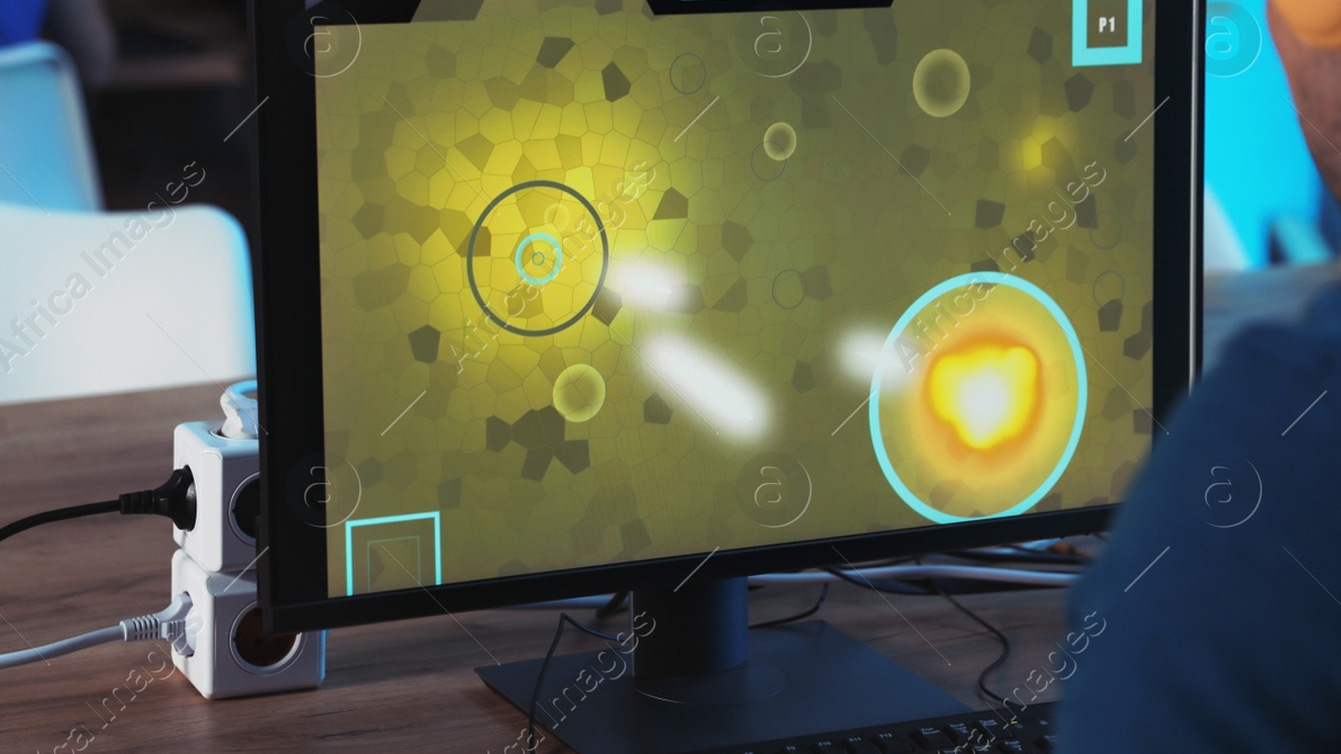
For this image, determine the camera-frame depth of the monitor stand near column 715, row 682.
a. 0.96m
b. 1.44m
b
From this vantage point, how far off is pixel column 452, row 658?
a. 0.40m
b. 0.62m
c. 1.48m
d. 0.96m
c
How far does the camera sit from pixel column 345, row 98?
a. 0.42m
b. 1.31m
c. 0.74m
b
